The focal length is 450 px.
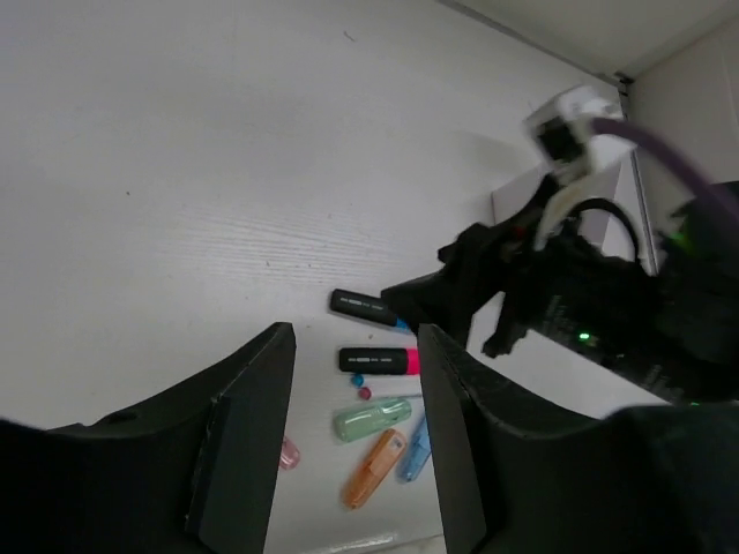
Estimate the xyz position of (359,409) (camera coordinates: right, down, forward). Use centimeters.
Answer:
(-1.3, 12.6, 45.3)

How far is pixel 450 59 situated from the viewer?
63.4 centimetres

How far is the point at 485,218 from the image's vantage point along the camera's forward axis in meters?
0.600

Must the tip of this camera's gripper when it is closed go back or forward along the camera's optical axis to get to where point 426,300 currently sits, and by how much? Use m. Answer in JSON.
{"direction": "forward", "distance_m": 0.139}

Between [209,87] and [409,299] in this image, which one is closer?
[409,299]

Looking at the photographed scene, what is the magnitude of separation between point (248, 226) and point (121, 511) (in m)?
0.402

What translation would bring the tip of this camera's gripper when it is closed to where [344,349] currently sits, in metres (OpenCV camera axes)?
(-0.022, 0.049, 0.303)

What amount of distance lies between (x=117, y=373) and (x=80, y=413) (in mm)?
37

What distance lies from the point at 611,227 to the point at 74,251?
0.742 metres

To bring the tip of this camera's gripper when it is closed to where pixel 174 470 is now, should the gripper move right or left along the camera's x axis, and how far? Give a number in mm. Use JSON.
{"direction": "left", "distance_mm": 21}

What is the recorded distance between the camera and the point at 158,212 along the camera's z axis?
39.8cm

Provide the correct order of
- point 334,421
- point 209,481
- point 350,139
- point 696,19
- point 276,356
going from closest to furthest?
1. point 209,481
2. point 276,356
3. point 334,421
4. point 350,139
5. point 696,19

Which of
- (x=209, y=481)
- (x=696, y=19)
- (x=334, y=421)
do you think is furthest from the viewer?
(x=696, y=19)

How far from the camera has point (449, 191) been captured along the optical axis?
57.8 centimetres

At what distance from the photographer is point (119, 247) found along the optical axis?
1.237ft

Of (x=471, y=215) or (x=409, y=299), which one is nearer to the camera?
(x=409, y=299)

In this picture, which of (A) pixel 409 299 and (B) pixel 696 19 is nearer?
(A) pixel 409 299

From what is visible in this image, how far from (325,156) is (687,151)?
696mm

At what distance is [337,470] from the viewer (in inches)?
16.90

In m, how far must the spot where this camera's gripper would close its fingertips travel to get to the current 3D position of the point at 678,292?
0.135

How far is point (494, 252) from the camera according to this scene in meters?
0.238

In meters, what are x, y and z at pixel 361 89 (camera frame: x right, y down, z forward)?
(-0.013, -0.234, 0.542)

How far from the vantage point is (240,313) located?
41.5 centimetres

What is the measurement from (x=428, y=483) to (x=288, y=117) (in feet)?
1.370

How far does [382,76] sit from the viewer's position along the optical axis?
563mm

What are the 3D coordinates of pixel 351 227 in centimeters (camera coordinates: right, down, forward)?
(-2.3, -6.1, 49.4)

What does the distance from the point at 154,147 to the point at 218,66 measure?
11.6 centimetres
